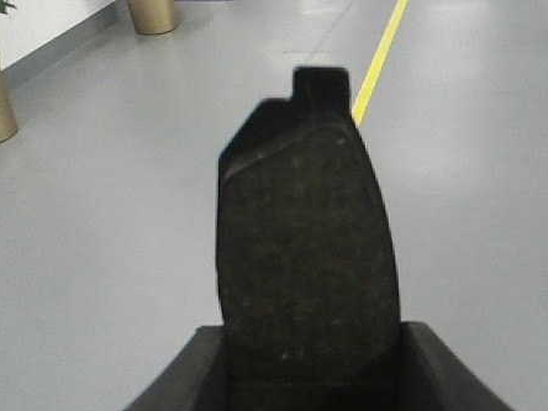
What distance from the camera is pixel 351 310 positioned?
0.116 metres

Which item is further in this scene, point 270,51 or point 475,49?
point 270,51

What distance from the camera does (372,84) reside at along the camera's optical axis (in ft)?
8.971

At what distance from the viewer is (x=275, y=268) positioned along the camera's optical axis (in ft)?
0.382

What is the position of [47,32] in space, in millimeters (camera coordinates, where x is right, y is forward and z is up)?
(-1178, 3302, 903)

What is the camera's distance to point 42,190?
7.447ft

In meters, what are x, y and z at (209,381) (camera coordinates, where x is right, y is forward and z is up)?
(-0.011, 0.103, -0.030)

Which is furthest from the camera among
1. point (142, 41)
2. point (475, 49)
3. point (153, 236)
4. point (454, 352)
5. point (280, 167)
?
point (142, 41)

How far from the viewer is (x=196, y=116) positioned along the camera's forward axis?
2.643m

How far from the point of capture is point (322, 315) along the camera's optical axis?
0.116 metres

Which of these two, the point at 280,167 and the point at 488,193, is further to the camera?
the point at 488,193

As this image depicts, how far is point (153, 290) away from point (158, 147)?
0.864 m

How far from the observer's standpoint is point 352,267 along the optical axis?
116 mm

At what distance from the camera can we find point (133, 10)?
3563 mm

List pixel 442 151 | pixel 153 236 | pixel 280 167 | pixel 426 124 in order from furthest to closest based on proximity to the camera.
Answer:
1. pixel 426 124
2. pixel 442 151
3. pixel 153 236
4. pixel 280 167

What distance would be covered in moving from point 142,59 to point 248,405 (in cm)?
333.6

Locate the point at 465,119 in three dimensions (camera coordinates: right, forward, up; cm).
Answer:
(76.2, 238.7, 34.4)

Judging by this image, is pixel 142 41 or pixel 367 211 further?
pixel 142 41

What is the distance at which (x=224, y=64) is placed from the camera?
3.109 metres

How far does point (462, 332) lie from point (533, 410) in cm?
25.8

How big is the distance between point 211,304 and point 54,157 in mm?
1164

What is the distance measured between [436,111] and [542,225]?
0.809 meters

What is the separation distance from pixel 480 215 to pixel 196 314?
3.012ft
